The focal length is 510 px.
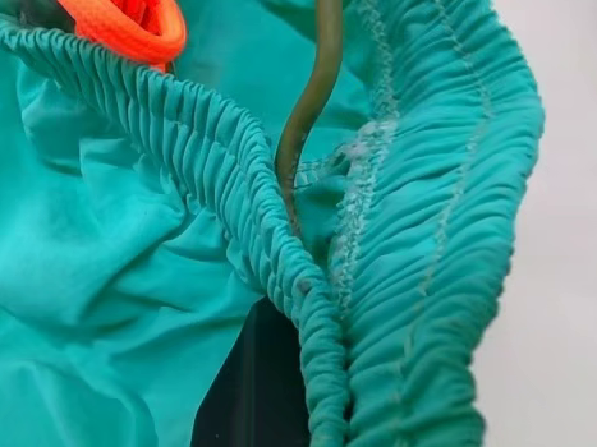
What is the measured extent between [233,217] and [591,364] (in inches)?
10.91

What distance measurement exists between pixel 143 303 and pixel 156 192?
0.024m

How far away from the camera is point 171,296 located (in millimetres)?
101

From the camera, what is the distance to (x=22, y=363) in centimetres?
10.2

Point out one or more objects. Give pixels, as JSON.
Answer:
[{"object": "wire hanger", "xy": [325, 67]}]

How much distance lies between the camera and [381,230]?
0.238 feet

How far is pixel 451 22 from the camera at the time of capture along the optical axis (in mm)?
87

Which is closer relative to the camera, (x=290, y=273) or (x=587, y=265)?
(x=290, y=273)

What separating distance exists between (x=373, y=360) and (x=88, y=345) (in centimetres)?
6.8

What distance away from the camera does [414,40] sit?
89mm

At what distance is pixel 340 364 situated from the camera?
64 mm

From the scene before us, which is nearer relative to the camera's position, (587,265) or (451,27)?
(451,27)

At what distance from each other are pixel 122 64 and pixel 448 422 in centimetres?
7.6

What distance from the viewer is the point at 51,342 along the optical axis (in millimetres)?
104

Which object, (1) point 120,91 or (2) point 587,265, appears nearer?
(1) point 120,91

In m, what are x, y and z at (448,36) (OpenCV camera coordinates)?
(0.025, -0.031, 0.088)

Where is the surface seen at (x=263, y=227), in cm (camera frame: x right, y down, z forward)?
(-0.5, 0.1, 7.5)

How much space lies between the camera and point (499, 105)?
0.268 ft
